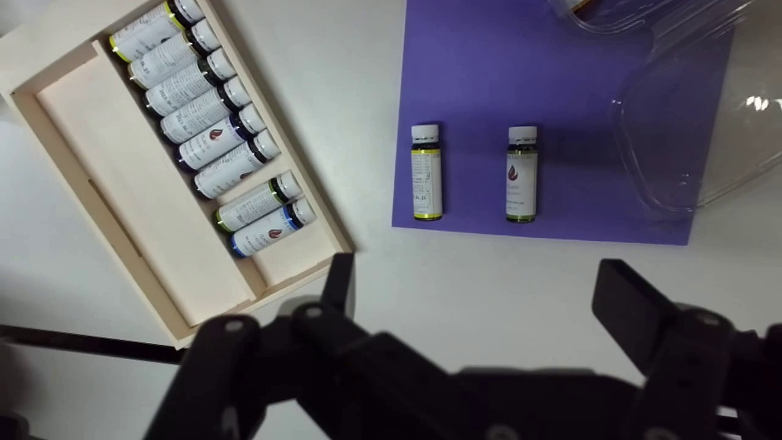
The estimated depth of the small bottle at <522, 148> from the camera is 36 cm.
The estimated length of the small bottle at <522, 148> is 8 cm.
